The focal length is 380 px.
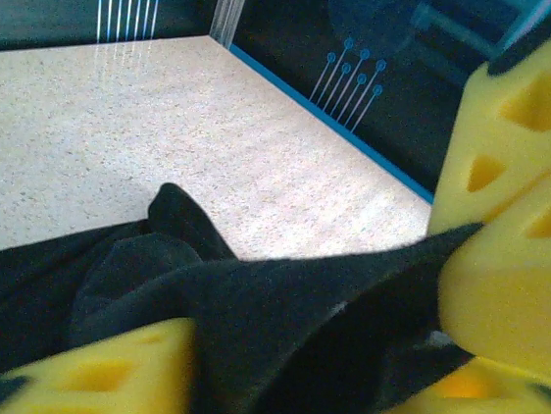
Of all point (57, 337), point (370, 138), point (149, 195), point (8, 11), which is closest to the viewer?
point (57, 337)

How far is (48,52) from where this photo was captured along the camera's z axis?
55.3cm

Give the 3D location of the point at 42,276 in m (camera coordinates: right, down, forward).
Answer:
(-0.192, 0.057, 0.312)

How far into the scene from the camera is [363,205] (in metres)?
0.579

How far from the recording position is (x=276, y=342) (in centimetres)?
5.5

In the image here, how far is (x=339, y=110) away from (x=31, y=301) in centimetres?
61.2

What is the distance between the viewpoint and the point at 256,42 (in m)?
0.806

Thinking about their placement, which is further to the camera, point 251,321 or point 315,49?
point 315,49

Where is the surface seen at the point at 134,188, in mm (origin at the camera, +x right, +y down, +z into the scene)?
(-161, -21, 435)

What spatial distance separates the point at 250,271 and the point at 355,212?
1.659ft

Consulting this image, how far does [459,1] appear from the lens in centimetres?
56.3

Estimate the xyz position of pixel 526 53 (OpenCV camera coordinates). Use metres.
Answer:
(0.044, -0.027, 0.066)

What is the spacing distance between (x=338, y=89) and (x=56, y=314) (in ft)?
2.007

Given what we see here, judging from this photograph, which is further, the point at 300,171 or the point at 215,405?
the point at 300,171

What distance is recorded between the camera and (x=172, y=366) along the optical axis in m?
0.066

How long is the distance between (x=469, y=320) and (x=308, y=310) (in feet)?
0.068

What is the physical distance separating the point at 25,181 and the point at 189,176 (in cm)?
17.8

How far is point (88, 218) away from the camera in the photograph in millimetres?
385

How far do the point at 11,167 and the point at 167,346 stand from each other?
16.17 inches

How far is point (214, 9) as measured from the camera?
2.583ft

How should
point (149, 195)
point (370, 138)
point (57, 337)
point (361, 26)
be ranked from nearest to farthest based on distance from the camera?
point (57, 337), point (149, 195), point (361, 26), point (370, 138)

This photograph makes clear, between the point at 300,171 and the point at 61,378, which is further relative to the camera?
the point at 300,171

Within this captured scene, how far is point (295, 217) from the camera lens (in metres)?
0.504
